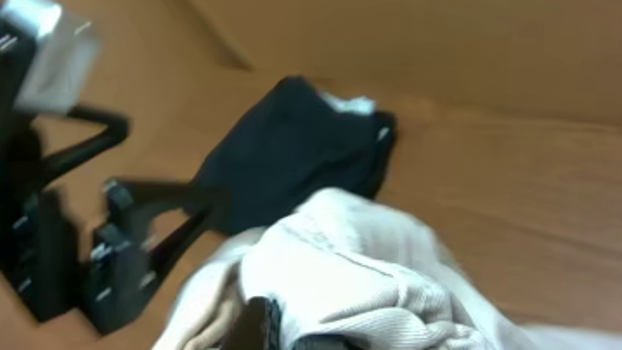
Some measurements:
- I want to know how far the surface at (411, 90) is from the camera.
- 841 mm
- Which lies at a shorter distance from the camera: the surface at (525, 324) or the surface at (295, 162)?
- the surface at (525, 324)
- Is the surface at (563, 219) farther from the camera than the surface at (274, 104), or is it the other way around?
- the surface at (274, 104)
- Work out how far the surface at (567, 70) is from the camera's viewpoint.
- 646 mm
- Find the distance between the surface at (567, 51) and the camera.
- 619 mm
